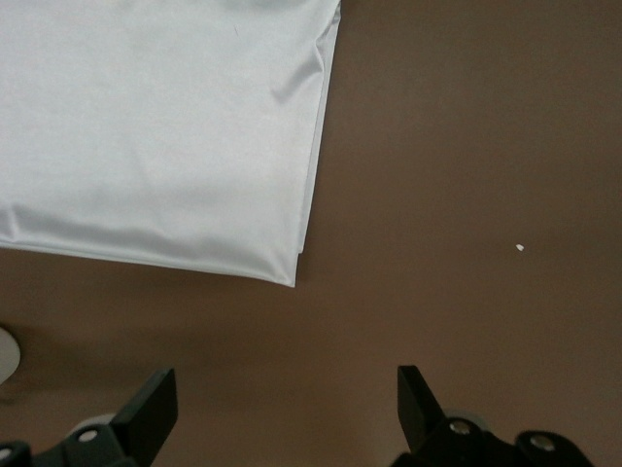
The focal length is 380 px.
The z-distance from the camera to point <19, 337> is 0.497 metres.
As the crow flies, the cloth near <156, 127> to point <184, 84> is 0.060 metres.
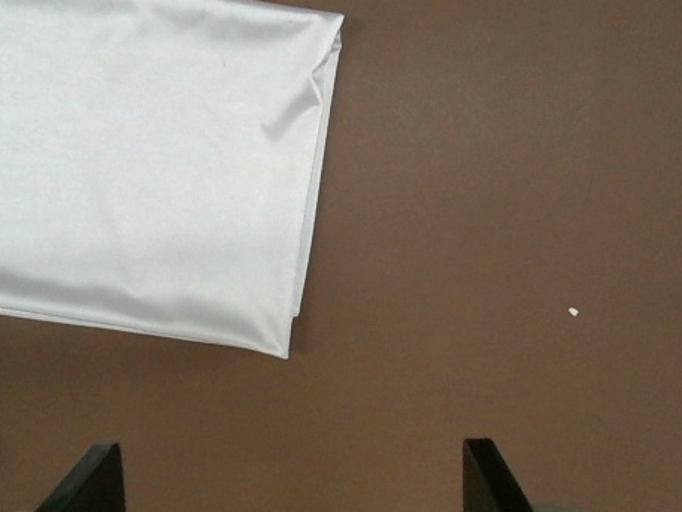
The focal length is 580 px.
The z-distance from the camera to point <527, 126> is 0.590 metres.
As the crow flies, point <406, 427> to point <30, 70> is 0.535 metres.
